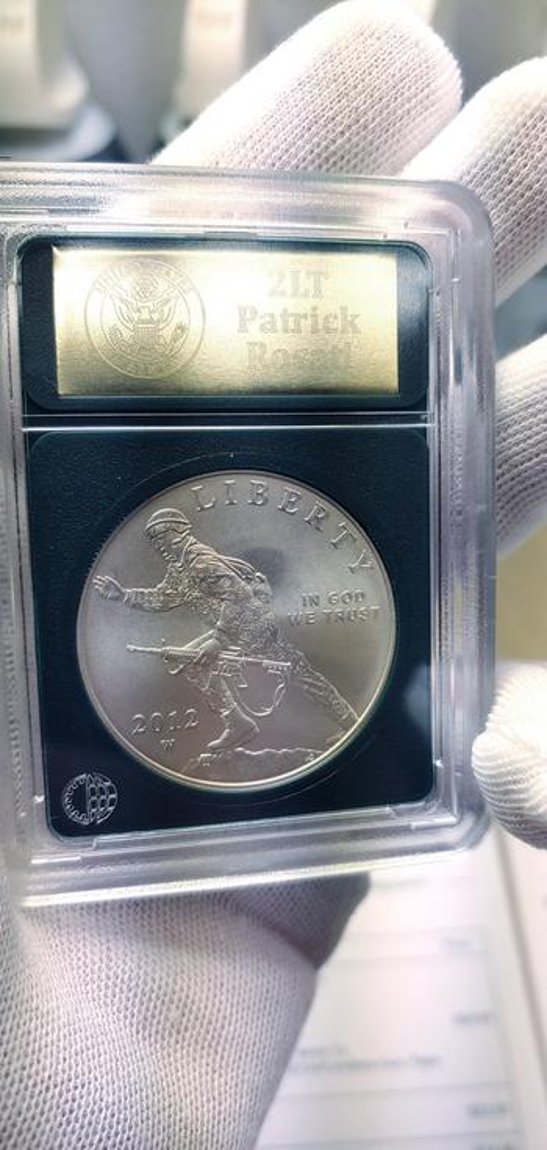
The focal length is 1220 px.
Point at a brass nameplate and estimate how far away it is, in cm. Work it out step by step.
Position in the image: (222, 319)
Endpoints: (57, 319), (394, 323)
Size in the image = sqrt((394 - 57)^2 + (323 - 319)^2) = 337 px
Actual size: about 4.0 cm
Depth = focal length * actual size / size in the image = 1220 * 4.0 / 337 = 14.5 cm
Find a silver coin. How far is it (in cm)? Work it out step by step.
Position in the image: (235, 631)
Endpoints: (132, 753), (341, 509)
Size in the image = sqrt((341 - 132)^2 + (753 - 509)^2) = 321 px
Actual size: about 3.9 cm
Depth = focal length * actual size / size in the image = 1220 * 3.9 / 321 = 14.8 cm
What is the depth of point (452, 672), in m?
0.153
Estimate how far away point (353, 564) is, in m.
0.149
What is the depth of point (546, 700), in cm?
14.6
